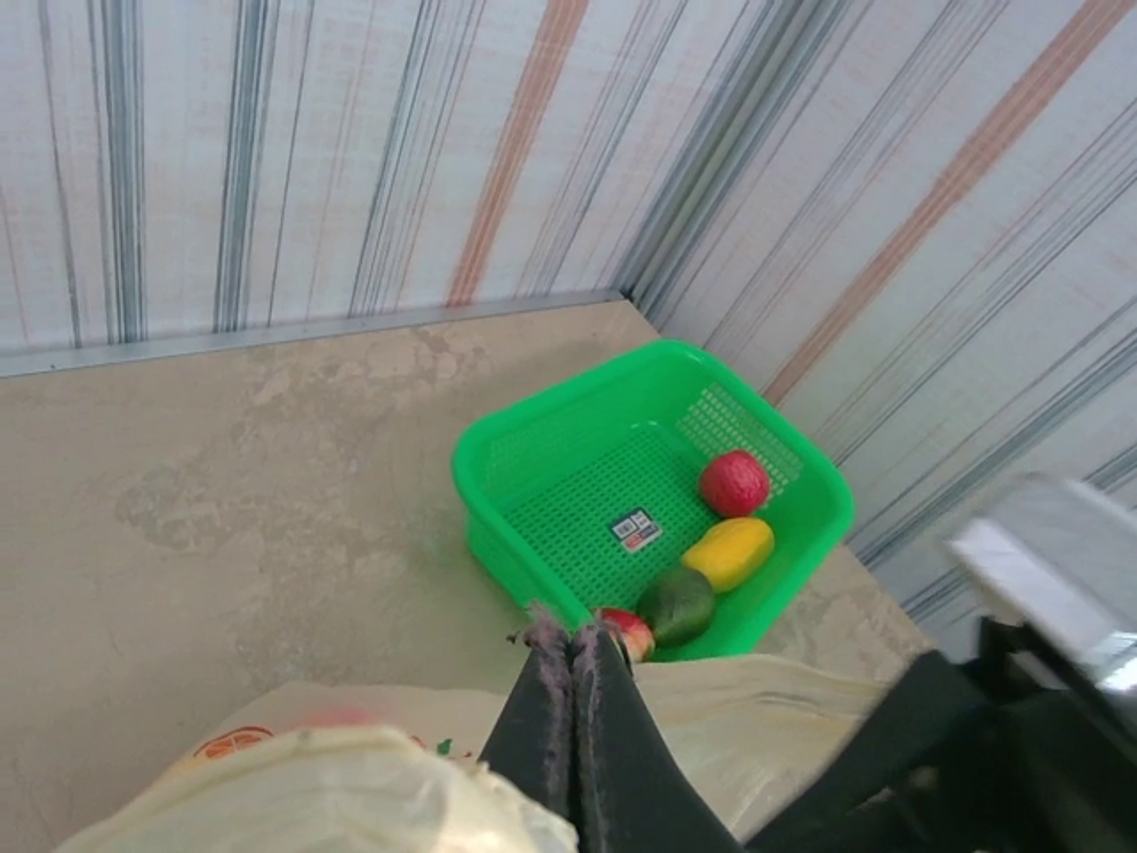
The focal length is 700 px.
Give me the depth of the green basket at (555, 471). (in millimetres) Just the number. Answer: 665
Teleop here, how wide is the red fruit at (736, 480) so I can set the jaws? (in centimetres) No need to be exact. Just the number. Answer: 6
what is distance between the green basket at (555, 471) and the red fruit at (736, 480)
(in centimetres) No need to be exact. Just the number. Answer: 18
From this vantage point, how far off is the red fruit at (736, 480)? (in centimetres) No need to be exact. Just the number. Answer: 69
